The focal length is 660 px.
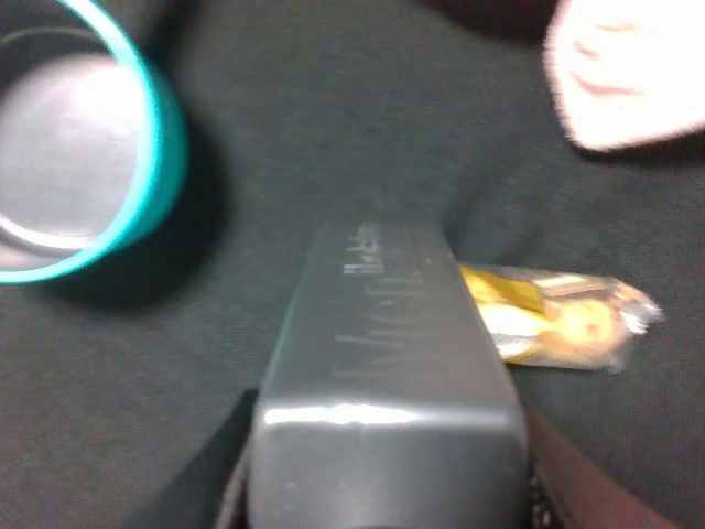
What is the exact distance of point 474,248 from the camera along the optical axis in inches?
12.21

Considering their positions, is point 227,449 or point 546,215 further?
point 546,215

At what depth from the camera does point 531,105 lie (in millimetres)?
303

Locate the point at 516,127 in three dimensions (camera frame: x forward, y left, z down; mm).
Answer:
(304, -76, -65)

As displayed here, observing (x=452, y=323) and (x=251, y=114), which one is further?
(x=251, y=114)

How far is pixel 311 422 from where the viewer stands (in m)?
0.081

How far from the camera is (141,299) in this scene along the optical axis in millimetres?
310

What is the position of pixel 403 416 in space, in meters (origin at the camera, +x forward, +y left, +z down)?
(0.081, -0.006, 0.018)

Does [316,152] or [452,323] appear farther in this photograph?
[316,152]

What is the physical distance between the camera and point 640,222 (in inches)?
12.23

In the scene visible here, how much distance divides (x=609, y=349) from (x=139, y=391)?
21.5 cm

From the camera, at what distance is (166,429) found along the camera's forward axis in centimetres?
31.7

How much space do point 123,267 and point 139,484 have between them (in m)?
0.104

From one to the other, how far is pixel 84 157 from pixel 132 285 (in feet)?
0.202

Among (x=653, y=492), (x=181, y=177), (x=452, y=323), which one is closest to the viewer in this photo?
(x=452, y=323)

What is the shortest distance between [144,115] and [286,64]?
0.084 metres

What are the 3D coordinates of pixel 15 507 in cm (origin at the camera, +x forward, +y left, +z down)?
(31.9, 15.9, 11.4)

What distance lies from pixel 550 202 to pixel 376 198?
0.264 feet

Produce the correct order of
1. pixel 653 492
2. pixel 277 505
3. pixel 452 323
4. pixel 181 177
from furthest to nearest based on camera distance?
pixel 653 492 → pixel 181 177 → pixel 452 323 → pixel 277 505

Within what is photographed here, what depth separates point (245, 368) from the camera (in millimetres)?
315

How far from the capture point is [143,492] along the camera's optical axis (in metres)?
0.320

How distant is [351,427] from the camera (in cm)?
8.0

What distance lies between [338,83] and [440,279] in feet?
0.644
